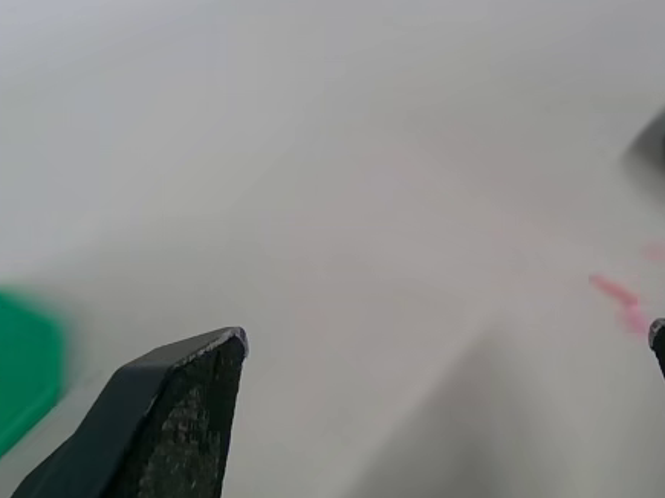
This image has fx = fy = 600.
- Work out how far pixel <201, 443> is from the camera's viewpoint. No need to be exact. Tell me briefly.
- Somewhere near 8 centimeters.
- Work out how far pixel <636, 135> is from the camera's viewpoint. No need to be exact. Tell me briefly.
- Somewhere near 21 centimeters.
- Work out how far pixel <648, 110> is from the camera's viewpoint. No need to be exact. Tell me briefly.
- Somewhere near 22 centimeters.
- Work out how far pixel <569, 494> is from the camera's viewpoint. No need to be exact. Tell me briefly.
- Somewhere near 12 centimeters.
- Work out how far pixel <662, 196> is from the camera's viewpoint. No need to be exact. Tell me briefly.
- Somewhere near 19 centimeters.
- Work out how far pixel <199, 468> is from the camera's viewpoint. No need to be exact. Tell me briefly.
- Somewhere near 8 centimeters.
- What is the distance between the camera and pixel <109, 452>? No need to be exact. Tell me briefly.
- Estimated at 6 centimeters.
